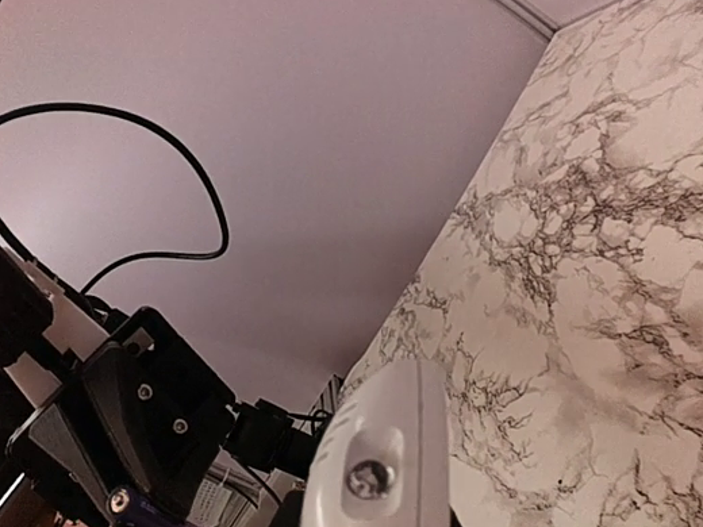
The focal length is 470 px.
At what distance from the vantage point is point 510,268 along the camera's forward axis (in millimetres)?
448

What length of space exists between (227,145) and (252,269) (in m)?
0.208

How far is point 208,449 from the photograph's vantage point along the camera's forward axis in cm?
17.8

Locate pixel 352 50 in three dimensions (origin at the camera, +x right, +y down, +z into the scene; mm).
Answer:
(1, -347, 708)

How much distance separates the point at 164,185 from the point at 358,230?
332 mm

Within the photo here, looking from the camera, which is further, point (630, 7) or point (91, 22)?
point (91, 22)

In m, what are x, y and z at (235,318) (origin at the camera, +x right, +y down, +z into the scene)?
(-0.197, 0.093, 0.776)

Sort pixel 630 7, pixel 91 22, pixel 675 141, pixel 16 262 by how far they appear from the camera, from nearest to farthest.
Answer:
pixel 16 262
pixel 675 141
pixel 630 7
pixel 91 22

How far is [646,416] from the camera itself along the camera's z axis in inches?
8.34

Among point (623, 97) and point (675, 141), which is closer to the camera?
point (675, 141)

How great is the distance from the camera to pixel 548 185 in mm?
455

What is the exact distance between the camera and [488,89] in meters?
0.740

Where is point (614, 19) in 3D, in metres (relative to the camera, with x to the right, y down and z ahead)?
(0.336, -0.313, 0.475)

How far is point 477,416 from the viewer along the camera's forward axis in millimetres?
366

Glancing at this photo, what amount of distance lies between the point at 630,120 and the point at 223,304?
656 millimetres

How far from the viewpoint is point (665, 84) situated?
1.072 ft

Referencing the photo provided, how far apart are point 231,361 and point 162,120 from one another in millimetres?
428

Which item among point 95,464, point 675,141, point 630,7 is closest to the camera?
point 95,464

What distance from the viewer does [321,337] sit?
0.795m

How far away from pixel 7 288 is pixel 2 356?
0.092 ft

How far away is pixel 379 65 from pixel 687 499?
71.5 cm

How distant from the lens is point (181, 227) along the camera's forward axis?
738 mm

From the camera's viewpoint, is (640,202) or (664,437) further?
(640,202)
